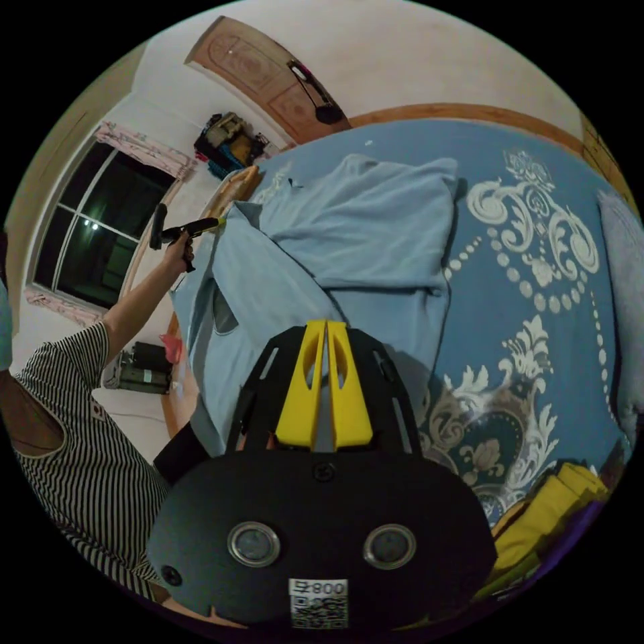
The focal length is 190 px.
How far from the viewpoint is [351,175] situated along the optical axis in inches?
14.73

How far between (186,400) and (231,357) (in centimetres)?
233.2

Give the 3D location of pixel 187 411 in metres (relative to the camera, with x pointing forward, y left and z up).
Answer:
(1.902, 1.755, -1.055)

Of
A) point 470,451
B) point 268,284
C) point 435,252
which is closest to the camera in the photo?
point 470,451

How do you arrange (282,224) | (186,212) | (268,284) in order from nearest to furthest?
1. (268,284)
2. (282,224)
3. (186,212)

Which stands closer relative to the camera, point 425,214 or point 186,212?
point 425,214

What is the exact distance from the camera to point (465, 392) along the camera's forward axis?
17.9 cm

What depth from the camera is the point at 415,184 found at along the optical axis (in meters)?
0.240

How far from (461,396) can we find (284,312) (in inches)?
11.90

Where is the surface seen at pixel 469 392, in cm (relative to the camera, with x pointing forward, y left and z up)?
(17.5, -17.2, -7.5)

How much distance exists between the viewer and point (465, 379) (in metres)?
0.182

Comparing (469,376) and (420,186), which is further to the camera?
(420,186)

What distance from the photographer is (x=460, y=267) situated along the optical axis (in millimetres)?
212

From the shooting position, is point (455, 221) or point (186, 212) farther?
point (186, 212)

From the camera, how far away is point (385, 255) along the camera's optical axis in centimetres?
27.4

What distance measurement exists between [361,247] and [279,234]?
0.721 ft

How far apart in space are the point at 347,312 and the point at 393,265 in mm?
100

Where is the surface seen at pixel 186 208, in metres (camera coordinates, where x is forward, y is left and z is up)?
(2.218, 2.260, 1.985)

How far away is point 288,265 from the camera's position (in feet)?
1.171

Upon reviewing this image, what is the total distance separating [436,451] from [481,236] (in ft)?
0.993

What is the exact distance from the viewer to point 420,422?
19.9 centimetres

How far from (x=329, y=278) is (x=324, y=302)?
0.057 m

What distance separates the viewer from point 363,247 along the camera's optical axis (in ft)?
0.991
